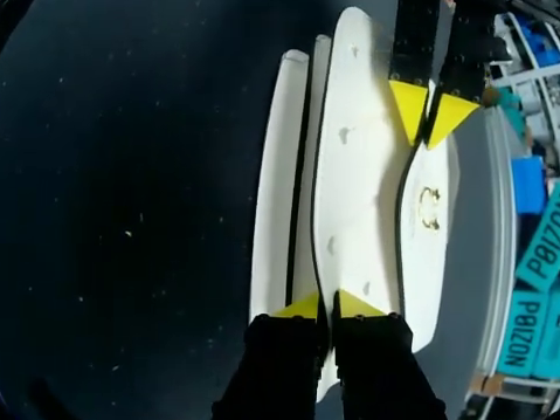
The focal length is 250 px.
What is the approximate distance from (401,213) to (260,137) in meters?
0.09

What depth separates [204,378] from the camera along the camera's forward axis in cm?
11.4

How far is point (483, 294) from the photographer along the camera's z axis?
0.32 meters

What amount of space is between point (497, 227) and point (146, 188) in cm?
90.3

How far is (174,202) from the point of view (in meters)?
0.12

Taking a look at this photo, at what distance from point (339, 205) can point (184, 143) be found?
0.08 m

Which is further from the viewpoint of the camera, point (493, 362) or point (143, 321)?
point (493, 362)

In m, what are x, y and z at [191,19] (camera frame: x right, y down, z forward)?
(-0.064, -0.116, 0.116)

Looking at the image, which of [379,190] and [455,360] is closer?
[379,190]

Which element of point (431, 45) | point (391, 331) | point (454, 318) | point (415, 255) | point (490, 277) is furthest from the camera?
point (490, 277)

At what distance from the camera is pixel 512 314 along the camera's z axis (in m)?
0.51

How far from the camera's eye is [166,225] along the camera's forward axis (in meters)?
0.11

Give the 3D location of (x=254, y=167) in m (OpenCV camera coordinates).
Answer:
(-0.015, -0.023, 0.136)

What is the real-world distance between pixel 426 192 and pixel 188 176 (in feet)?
0.48

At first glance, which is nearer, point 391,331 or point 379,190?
point 391,331

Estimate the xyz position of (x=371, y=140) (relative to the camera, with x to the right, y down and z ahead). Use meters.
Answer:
(0.047, -0.037, 0.121)

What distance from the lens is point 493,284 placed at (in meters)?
0.58

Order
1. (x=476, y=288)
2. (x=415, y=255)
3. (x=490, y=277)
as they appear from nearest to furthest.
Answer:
(x=415, y=255), (x=476, y=288), (x=490, y=277)

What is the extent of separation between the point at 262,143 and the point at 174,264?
8.2 cm

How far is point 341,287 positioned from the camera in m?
0.11

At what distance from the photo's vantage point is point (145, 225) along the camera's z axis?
0.11 meters

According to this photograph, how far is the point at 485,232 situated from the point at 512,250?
43.6 centimetres

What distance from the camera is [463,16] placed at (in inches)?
2.70
